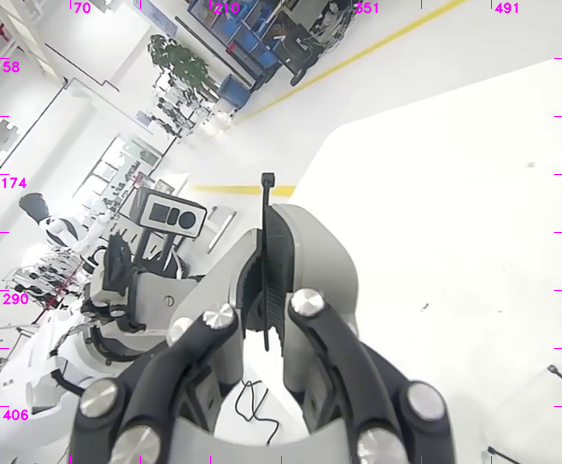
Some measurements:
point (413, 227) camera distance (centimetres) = 47.7
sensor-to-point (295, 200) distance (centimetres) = 79.7
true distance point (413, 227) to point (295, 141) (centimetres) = 254.6
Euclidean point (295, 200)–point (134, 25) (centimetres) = 684.7
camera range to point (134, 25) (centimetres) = 579.6
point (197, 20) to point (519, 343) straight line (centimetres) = 492.5
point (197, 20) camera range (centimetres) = 409.9
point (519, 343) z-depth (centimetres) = 31.1
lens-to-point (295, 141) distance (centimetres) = 289.3
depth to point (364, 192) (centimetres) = 60.8
